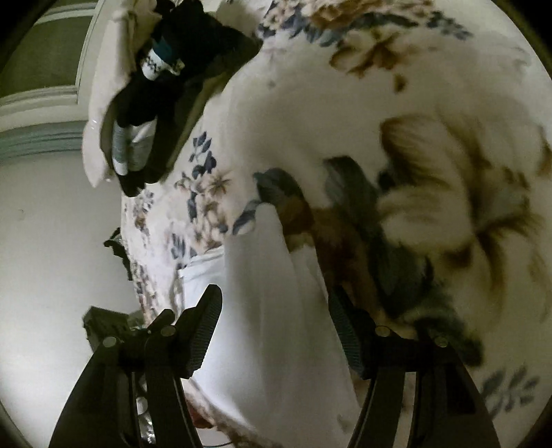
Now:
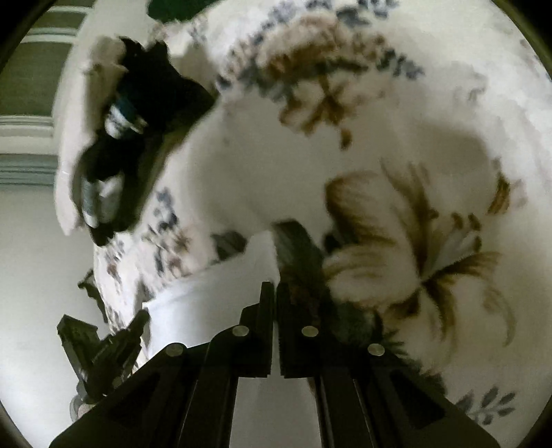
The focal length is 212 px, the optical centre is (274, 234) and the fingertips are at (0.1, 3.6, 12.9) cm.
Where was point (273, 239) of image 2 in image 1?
[323, 176]
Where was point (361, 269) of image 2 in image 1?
[416, 212]
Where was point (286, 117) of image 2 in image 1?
[336, 60]
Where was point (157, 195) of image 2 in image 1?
[193, 140]
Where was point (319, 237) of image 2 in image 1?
[374, 175]
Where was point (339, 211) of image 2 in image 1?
[395, 149]
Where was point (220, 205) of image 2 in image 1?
[265, 145]
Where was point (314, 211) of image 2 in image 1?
[368, 148]
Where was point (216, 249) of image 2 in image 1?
[258, 189]
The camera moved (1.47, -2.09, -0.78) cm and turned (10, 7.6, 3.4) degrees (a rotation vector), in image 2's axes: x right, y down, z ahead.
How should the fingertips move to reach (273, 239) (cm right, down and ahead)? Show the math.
In image 1: (323, 176)
Lens distortion: too large to triangulate
Estimated depth ≈ 16.3 cm
Right of the camera = (x − centre x) × depth ÷ focal length = (273 − 274) × 16.3 ÷ 212 = -0.1 cm
Down from the camera = (y − centre y) × depth ÷ focal length = (239 − 234) × 16.3 ÷ 212 = 0.4 cm
Offset = (right, down, depth) − fingertips = (-0.1, 0.4, 16.3) − (0.1, 3.6, 12.9) = (-0.2, -3.2, 3.4) cm
If I closed now, would that point be between the fingertips? no
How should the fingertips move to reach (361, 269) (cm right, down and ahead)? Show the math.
In image 1: (416, 212)
Lens distortion: too large to triangulate
Estimated depth ≈ 12.5 cm
Right of the camera ≈ 5.5 cm
Down from the camera ≈ 2.2 cm
Offset = (right, down, depth) − fingertips = (5.5, 2.2, 12.5) − (0.1, 3.6, 12.9) = (5.4, -1.4, -0.4) cm
If I closed now, would that point be between the fingertips? no
